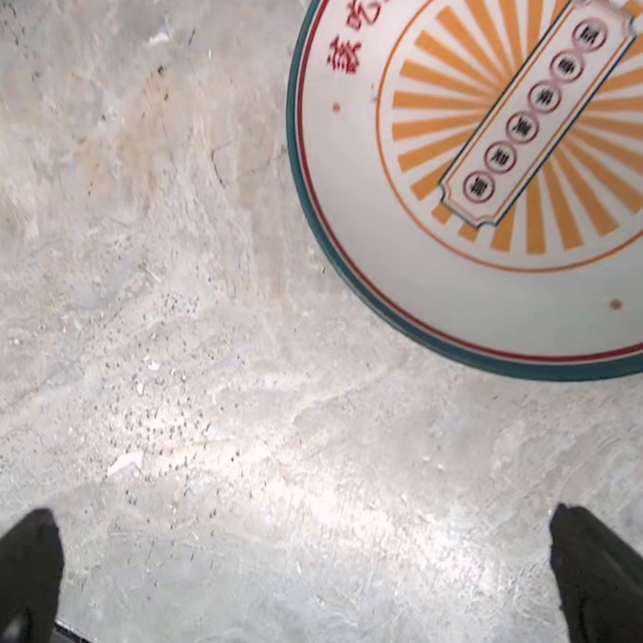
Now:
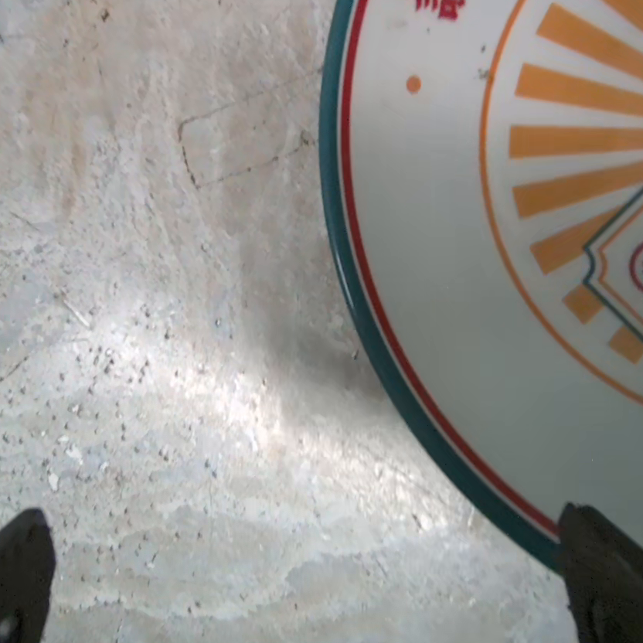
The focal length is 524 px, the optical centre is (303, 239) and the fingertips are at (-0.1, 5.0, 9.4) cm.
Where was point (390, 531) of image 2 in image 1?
[354, 377]
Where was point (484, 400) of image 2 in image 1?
[394, 274]
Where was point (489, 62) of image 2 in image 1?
[376, 92]
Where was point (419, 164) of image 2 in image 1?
[345, 150]
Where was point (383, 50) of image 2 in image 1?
[318, 92]
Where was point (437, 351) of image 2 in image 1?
[364, 248]
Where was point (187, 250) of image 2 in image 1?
[219, 224]
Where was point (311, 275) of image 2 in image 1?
[294, 227]
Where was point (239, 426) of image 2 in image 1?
[257, 328]
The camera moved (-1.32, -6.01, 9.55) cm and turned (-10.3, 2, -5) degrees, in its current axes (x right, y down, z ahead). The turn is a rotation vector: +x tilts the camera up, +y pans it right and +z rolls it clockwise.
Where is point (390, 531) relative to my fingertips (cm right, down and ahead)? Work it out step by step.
Same point in image 1: (354, 377)
Lens distortion: small
Corrected for the turn = (354, 377) rotated by (10.3, -2, 5) degrees = (327, 283)
Shift in y = 283 - 531 = -248 px
Pixels from centre = 283 - 239 = 44 px
Depth = (focal length * move down - pixels from centre * move ahead) / shift = (524 * (-6.01) - 44 * 9.55) / (-248) = (-3149.24 - 420.2) / (-248) = -3569.44 / (-248) = 14.4 cm
Right of the camera ≈ 2.4 cm
Down from the camera ≈ 7.5 cm
From the fingertips = (right, down, depth) - fingertips = (2.4, 7.5, 14.4) - (-0.1, 5.0, 9.4) = (2.5, 2.5, 5.0) cm
Between the fingers? no
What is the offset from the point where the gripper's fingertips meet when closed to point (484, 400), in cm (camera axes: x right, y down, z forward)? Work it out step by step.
Same point in image 1: (394, 274)
Lens distortion: small
Corrected for the turn = (394, 274) rotated by (10.3, -2, 5) degrees = (376, 187)
Shift in y = 187 - 400 = -213 px
Pixels from centre = 187 - 239 = -52 px
Depth = (focal length * move down - pixels from centre * move ahead) / shift = (524 * (-6.01) - (-52) * 9.55) / (-213) = (-3149.24 - (-496.6)) / (-213) = -2652.64 / (-213) = 12.5 cm
Right of the camera ≈ 4.3 cm
Down from the camera ≈ 3.6 cm
From the fingertips = (right, down, depth) - fingertips = (4.3, 3.6, 12.5) - (-0.1, 5.0, 9.4) = (4.4, -1.4, 3.1) cm
Between the fingers? no
